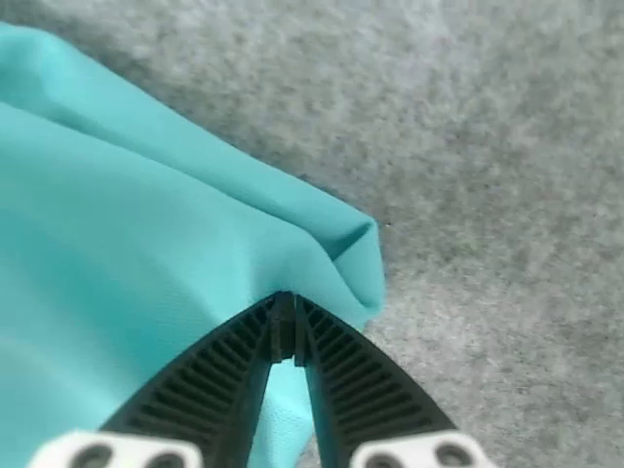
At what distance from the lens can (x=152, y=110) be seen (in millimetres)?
119

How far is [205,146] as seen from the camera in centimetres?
12.1

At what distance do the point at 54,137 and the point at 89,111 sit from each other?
0.039 feet

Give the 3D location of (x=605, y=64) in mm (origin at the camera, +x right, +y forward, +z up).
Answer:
(77, 119, 46)

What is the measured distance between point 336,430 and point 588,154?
105mm

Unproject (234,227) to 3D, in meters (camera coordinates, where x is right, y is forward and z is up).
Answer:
(-0.025, 0.124, 0.002)

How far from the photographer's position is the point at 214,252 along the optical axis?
0.419ft

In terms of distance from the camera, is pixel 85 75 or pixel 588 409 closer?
pixel 85 75

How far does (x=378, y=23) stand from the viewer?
0.383 ft

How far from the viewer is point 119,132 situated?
11.9 cm

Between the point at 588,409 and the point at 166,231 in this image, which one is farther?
the point at 588,409

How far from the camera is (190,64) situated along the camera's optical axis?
0.120 metres

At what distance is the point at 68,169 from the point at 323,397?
3.59 inches

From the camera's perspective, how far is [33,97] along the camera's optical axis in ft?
0.379

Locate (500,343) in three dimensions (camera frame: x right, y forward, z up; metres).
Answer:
(0.059, 0.147, -0.036)

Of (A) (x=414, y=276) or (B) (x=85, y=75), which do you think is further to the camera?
(A) (x=414, y=276)

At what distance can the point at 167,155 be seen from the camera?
0.397 ft

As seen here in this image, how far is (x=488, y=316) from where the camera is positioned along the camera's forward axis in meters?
0.144

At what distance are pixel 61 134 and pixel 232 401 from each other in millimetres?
84

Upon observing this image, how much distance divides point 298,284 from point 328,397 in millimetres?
45

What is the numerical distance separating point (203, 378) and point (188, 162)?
5.9 centimetres
